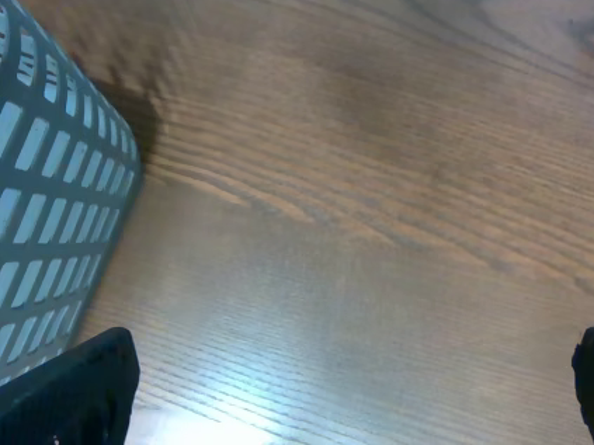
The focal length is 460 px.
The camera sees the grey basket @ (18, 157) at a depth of two hundred six millimetres.
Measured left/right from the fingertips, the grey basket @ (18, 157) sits one hundred fifty-one millimetres left.
